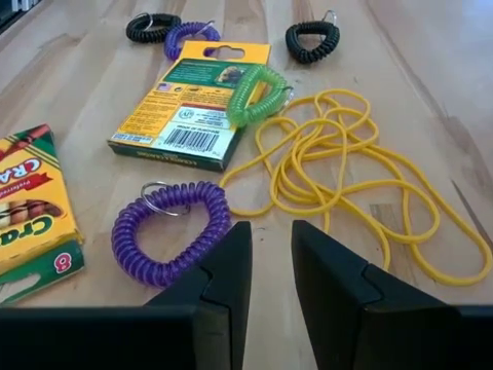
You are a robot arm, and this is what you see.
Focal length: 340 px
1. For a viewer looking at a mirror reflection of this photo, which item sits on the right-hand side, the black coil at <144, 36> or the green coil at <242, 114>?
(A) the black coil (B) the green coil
A
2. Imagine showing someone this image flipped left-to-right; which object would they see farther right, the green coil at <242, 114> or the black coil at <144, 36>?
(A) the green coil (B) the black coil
B
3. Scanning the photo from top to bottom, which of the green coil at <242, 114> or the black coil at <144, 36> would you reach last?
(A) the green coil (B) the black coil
A
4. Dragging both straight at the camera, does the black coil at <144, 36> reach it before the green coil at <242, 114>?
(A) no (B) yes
A
